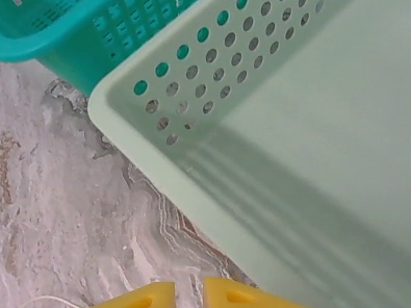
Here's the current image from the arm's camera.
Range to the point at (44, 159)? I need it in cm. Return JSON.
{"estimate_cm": 29.0}
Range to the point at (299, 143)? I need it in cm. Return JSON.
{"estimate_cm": 24.1}
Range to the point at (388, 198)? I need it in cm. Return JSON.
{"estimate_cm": 21.1}
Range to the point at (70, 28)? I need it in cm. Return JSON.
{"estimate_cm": 18.5}
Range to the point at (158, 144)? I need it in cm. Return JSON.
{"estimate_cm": 23.4}
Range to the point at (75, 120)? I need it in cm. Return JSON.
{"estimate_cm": 30.3}
